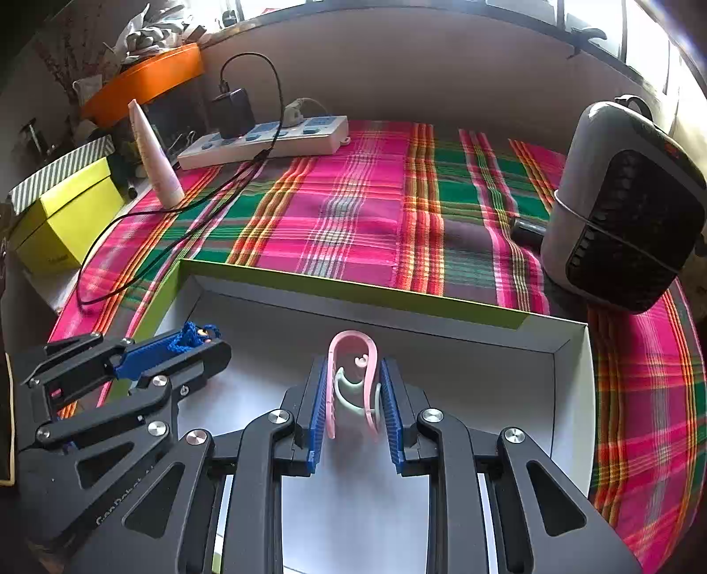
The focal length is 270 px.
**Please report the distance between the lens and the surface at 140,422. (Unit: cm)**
7.0 centimeters or so.

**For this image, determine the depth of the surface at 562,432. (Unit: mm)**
Depth: 87 millimeters.

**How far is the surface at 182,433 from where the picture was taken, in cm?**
Roughly 12.1 centimeters.

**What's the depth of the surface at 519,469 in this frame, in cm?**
The camera is 5.0 centimeters from the surface at 519,469.

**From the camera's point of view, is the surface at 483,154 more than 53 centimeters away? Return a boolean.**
False

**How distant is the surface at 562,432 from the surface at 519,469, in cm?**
Estimated: 6.9 centimeters.

